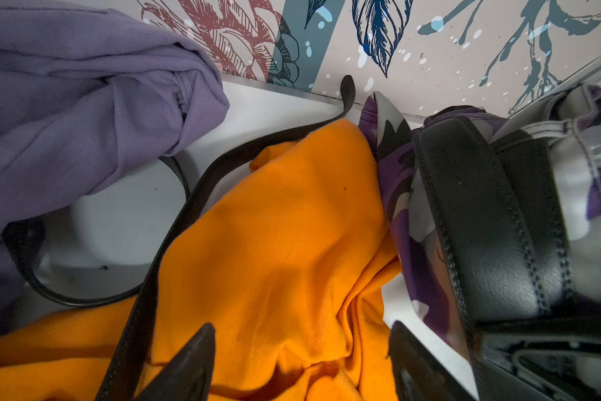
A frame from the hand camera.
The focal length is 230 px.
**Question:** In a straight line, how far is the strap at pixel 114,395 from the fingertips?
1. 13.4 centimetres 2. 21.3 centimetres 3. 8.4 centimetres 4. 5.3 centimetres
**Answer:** 1.

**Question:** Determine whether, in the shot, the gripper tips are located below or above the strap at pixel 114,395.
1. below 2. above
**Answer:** 2.

